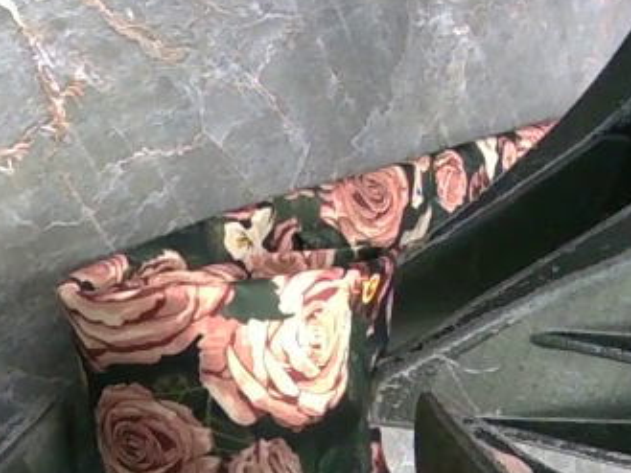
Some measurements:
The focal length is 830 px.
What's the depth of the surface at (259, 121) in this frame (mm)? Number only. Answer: 207
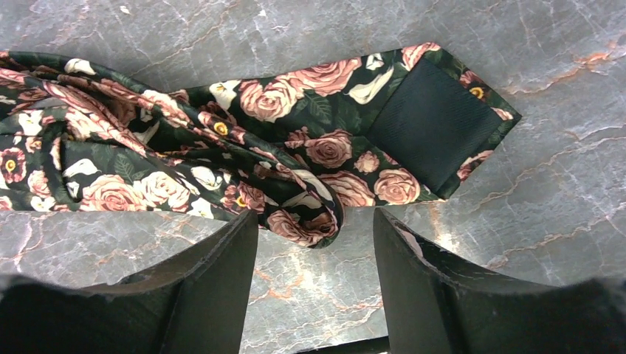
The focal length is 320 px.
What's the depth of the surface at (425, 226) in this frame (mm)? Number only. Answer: 171
